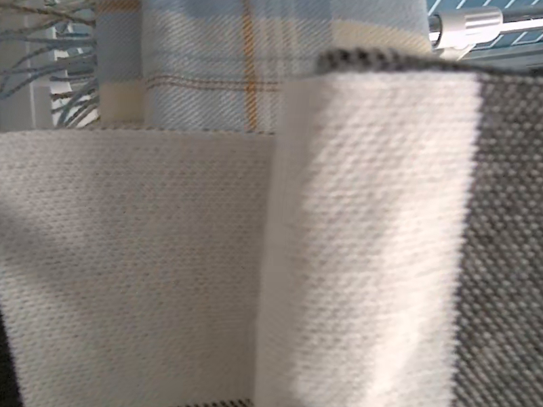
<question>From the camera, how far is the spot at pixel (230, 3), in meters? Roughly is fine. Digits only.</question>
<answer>0.30</answer>
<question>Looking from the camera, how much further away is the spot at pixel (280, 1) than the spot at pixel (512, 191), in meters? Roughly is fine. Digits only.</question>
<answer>0.22</answer>
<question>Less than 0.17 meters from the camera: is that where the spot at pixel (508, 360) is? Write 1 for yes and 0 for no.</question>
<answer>1</answer>
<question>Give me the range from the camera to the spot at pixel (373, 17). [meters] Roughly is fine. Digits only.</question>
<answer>0.32</answer>
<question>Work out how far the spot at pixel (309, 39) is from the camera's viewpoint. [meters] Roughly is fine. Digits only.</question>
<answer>0.31</answer>
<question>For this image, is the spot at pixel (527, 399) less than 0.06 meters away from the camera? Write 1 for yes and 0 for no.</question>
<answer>0</answer>
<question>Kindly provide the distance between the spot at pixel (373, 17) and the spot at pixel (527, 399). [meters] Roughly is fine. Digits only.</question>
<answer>0.27</answer>
